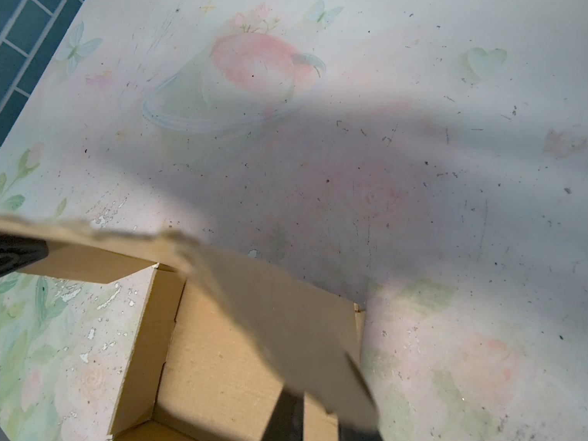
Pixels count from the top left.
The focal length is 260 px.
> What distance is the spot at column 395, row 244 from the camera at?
Estimated at 229 mm.
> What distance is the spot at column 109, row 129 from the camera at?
Estimated at 426 mm.
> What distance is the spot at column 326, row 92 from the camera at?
Estimated at 300 mm.
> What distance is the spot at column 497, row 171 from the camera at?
Estimated at 214 mm.
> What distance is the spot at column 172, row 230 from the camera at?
Estimated at 327 mm.
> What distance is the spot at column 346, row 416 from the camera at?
Estimated at 68 mm.
